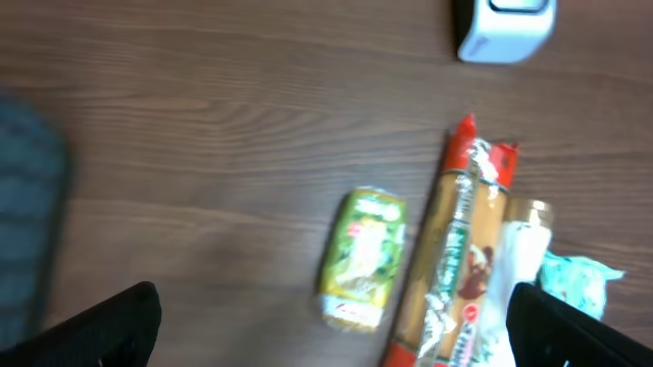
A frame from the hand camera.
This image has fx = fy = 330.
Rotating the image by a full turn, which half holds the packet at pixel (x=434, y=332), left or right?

Right.

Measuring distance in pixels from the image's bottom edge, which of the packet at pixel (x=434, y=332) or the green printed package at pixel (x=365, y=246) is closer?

The packet.

